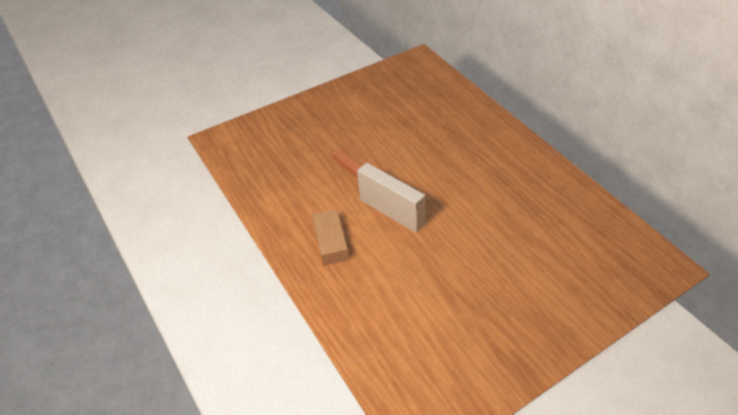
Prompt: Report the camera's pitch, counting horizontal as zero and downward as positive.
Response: Around 47 deg.

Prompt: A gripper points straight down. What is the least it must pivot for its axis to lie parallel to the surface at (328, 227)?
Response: Around 90 deg.

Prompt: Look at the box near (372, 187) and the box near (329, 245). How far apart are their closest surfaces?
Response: Around 44mm.

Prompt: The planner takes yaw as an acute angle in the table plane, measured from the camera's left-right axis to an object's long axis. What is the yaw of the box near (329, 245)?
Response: Around 77 deg.

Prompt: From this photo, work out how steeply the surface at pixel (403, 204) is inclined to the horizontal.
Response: Around 89 deg.

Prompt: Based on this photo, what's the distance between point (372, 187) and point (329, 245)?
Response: Around 96mm.

